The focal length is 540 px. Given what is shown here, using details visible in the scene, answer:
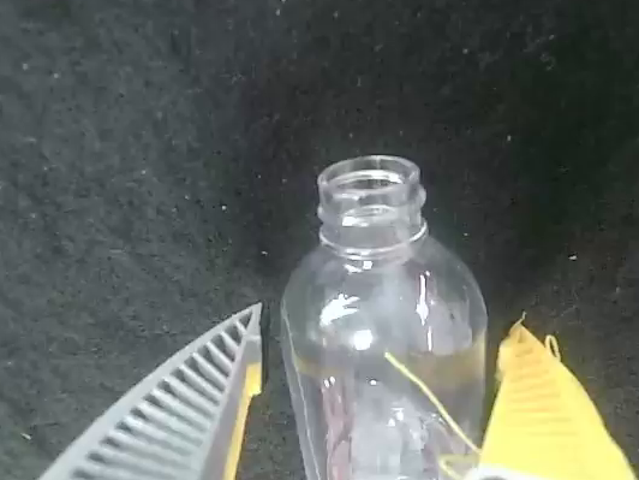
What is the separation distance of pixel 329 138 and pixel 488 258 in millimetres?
50

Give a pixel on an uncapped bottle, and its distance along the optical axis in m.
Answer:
(380,378), 0.107 m

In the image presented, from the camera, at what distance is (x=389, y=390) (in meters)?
0.107

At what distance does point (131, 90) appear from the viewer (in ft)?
0.384

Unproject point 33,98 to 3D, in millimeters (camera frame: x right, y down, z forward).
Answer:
(-61, -30, 117)

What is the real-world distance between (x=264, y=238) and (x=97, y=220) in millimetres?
39

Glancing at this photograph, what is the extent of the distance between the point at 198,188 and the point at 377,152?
0.042 m

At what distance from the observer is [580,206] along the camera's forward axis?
0.130 meters

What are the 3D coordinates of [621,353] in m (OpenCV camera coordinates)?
(0.080, 0.030, 0.145)

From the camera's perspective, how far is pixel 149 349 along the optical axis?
0.470 ft

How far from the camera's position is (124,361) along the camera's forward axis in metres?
0.145

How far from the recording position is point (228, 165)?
0.125m

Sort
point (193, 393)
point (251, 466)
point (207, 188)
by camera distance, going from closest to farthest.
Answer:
point (193, 393)
point (207, 188)
point (251, 466)

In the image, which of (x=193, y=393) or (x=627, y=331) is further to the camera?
(x=627, y=331)

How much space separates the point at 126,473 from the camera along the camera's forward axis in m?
0.083

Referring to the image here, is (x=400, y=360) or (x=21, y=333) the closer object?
(x=400, y=360)

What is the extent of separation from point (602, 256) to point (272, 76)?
9.1cm

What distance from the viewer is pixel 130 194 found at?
0.417ft
